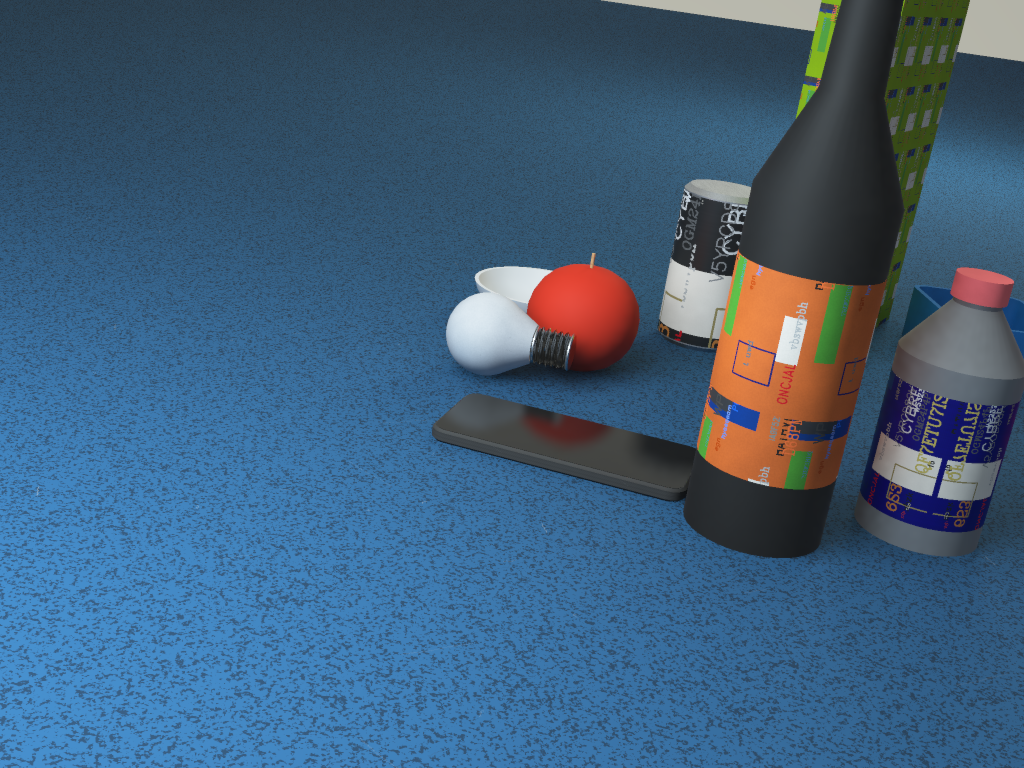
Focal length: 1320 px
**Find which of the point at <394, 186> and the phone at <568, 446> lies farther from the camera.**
point at <394, 186>

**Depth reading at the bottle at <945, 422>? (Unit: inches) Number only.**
27.4

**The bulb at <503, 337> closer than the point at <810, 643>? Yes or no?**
no

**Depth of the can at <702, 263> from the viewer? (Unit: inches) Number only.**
38.9

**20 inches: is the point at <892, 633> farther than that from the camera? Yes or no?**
yes

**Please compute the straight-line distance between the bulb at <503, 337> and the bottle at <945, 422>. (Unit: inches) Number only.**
11.4

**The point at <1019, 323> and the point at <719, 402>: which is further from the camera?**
point at <1019, 323>

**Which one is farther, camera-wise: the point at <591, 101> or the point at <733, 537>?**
point at <591, 101>

